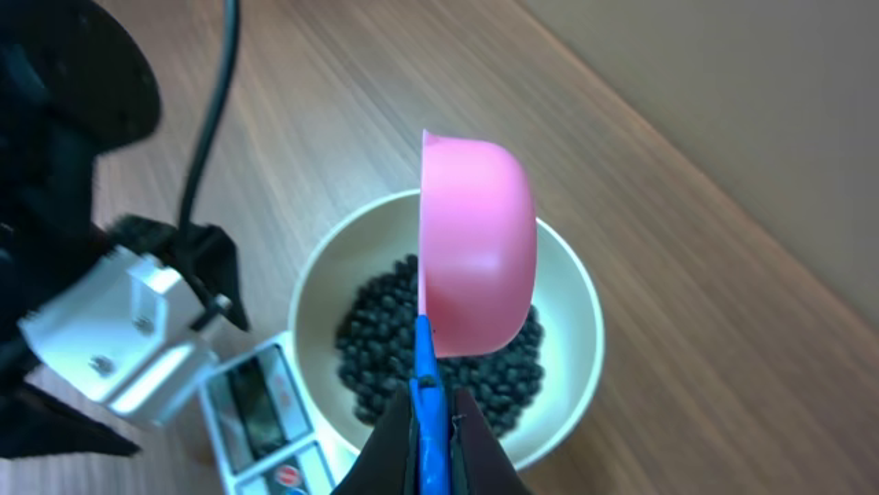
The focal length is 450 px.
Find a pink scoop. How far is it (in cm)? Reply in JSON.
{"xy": [477, 235], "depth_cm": 12.4}
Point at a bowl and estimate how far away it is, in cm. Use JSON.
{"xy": [374, 238], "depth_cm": 29.1}
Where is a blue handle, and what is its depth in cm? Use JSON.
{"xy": [434, 421], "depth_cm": 7.6}
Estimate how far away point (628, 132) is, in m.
0.455
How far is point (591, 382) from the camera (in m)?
0.222
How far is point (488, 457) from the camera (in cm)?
6.4
